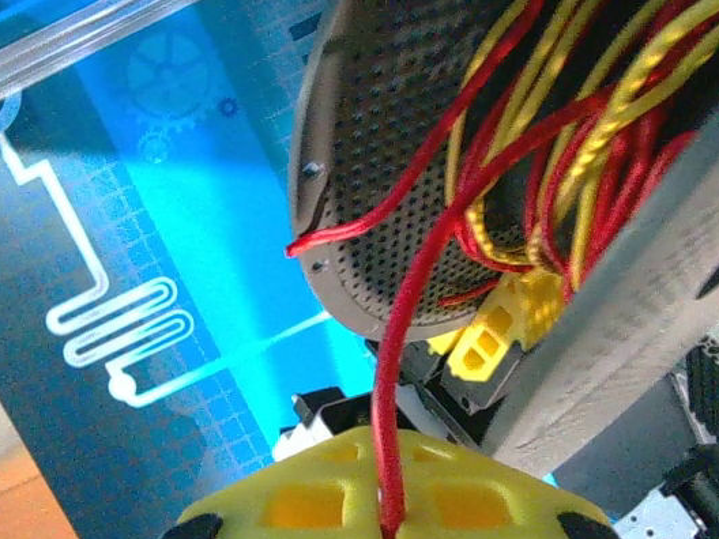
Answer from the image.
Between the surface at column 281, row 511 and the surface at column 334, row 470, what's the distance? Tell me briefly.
Looks like 0.9 cm.
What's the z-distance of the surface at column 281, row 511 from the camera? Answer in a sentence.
The surface at column 281, row 511 sits about 7.0 cm away.
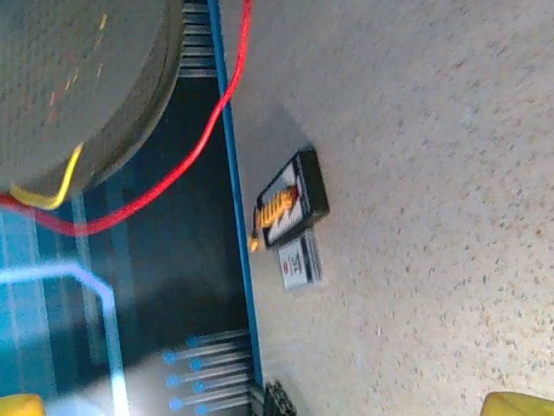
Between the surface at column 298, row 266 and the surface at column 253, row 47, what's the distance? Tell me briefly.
Looks like 28.4 cm.
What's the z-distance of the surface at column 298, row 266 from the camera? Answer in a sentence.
The surface at column 298, row 266 sits about 50.8 cm away.
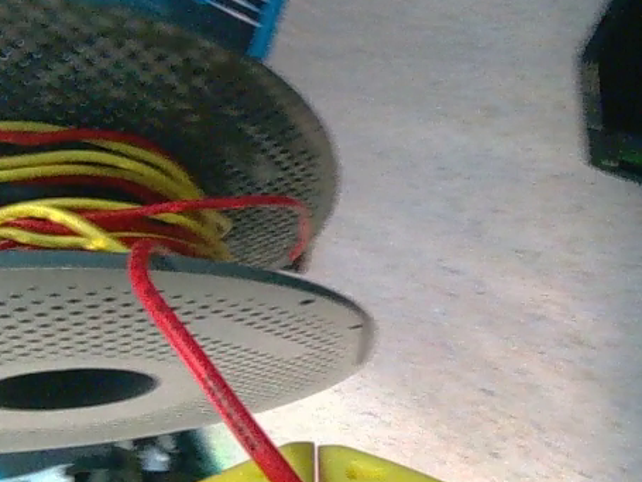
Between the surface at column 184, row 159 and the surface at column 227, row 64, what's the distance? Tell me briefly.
Looks like 4.1 cm.
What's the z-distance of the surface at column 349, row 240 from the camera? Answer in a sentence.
The surface at column 349, row 240 sits about 51.2 cm away.
